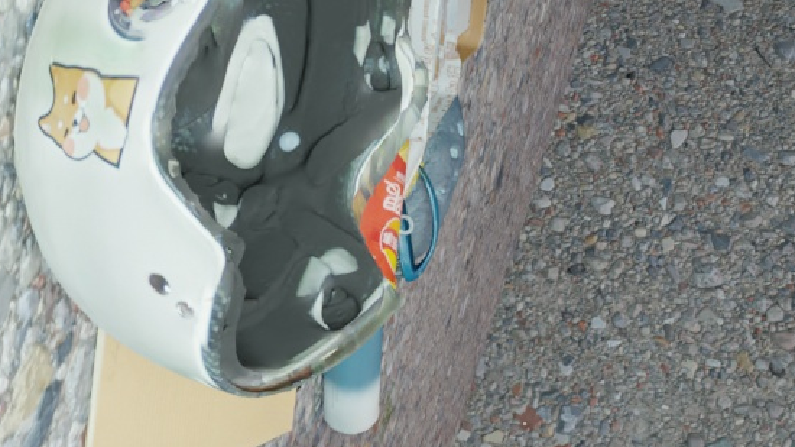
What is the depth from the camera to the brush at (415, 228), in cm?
133.9
